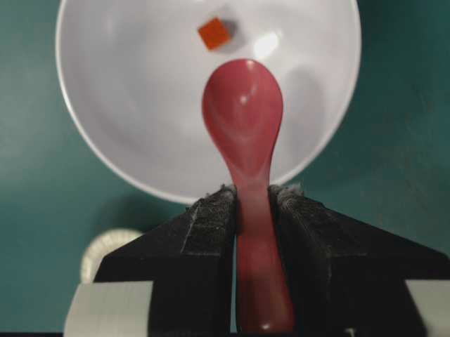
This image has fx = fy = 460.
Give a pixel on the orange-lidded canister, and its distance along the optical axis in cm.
The camera can't see the orange-lidded canister from here.
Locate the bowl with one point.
(x=127, y=126)
